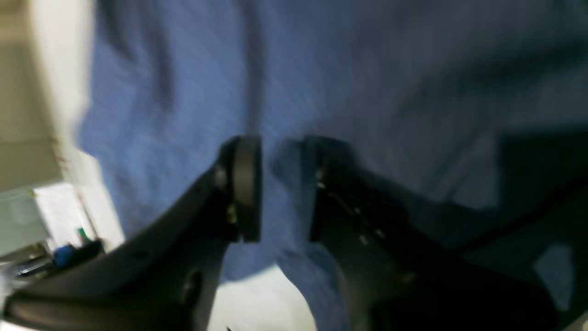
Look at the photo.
i need the depth for point 36,128
I need it in millimeters. -> 470 mm.
Please estimate how far point 36,128 lies from point 56,152. I need it in millimeters. -> 52 mm.
Tell me the distance from the camera to point 56,152. I need it in millimeters. -> 490 mm.
